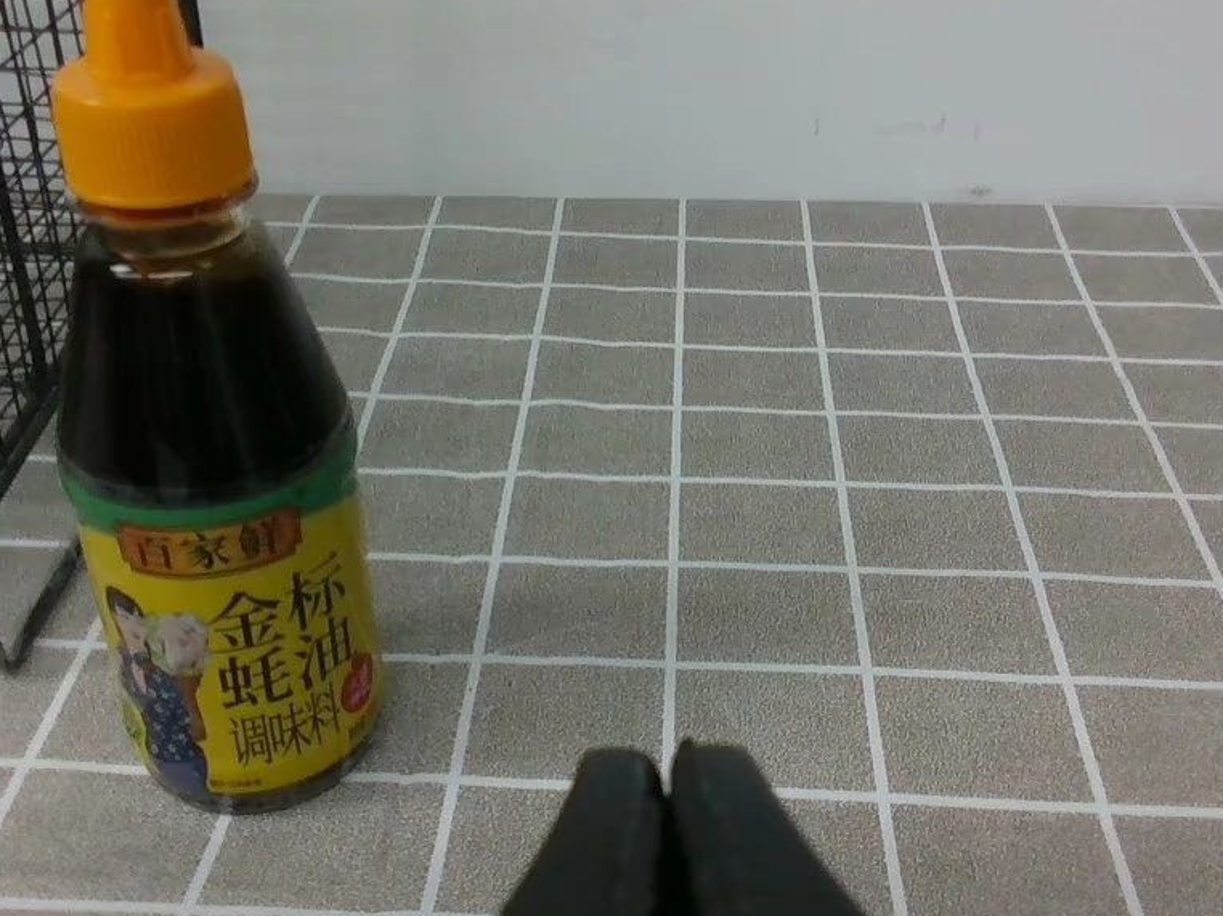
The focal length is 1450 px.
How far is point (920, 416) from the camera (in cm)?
44.1
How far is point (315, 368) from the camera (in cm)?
27.6
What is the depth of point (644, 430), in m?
0.436
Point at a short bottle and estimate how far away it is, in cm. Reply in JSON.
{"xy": [207, 414], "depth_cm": 25.8}
